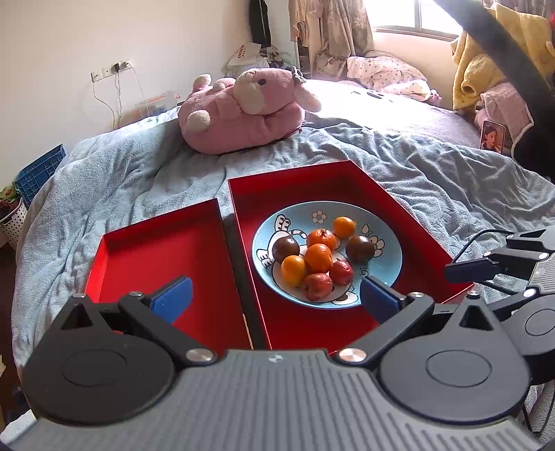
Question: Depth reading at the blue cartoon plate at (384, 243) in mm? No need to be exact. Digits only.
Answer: 352

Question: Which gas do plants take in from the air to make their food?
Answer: Plants take in carbon dioxide to make their food.

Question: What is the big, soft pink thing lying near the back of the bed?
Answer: It is a plush toy shaped like an animal.

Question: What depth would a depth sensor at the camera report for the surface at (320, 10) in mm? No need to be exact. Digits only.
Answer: 1858

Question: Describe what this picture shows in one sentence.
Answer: A robot gripper reaches over a bed with a grey-blue blanket, where a blue plate of round fruits or vegetables sits in a red box, with an empty red box next to it and a pink plush toy behind.

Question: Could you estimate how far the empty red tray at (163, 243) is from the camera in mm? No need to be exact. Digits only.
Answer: 418

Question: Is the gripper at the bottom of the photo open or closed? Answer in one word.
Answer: Open

